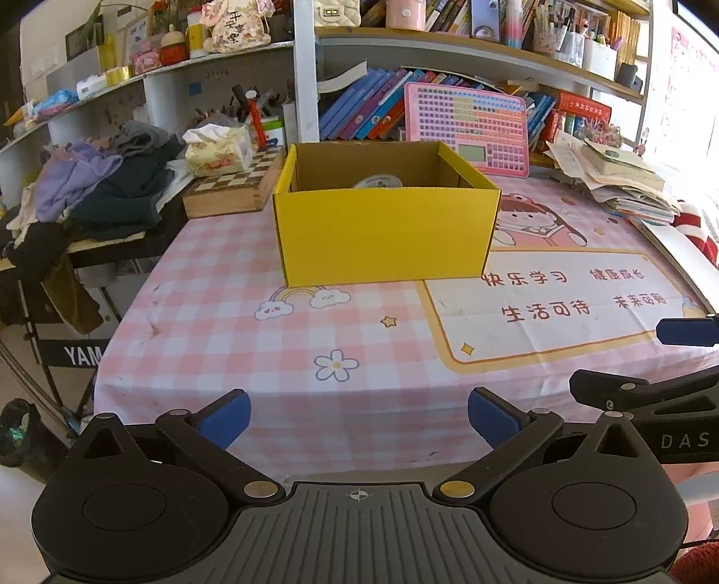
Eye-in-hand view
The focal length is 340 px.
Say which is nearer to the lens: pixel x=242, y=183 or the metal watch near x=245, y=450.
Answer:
Not in the image
At which pixel can you see the open yellow cardboard box, and how far away, in millimetres?
Answer:
x=386, y=233, 347 millimeters
How far from the pink checked tablecloth near x=224, y=314 is pixel x=440, y=289?
Answer:
Approx. 247 millimeters
